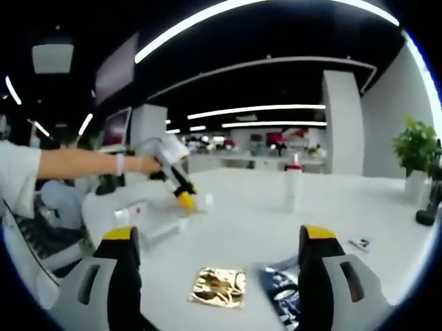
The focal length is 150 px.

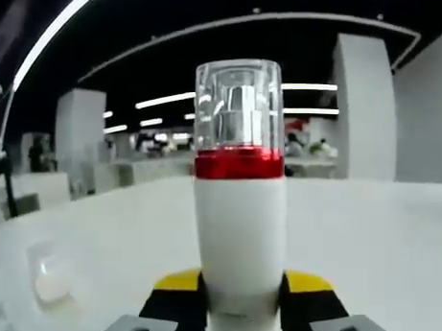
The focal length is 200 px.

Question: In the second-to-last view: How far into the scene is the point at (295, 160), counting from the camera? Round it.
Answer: 35 centimeters

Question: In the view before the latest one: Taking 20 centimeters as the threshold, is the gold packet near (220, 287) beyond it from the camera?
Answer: no

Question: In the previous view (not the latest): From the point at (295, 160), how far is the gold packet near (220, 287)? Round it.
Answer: 34 centimeters

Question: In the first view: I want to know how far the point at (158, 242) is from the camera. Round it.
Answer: 22 centimeters

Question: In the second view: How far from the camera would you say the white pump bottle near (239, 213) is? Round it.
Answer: 8 centimeters

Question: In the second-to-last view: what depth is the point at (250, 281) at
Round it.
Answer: 14 centimeters

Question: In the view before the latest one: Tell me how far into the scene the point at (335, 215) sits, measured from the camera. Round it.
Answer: 30 centimeters

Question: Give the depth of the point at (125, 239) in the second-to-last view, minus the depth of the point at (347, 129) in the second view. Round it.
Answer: -222 centimeters

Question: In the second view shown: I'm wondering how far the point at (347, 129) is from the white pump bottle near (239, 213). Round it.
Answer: 280 centimeters

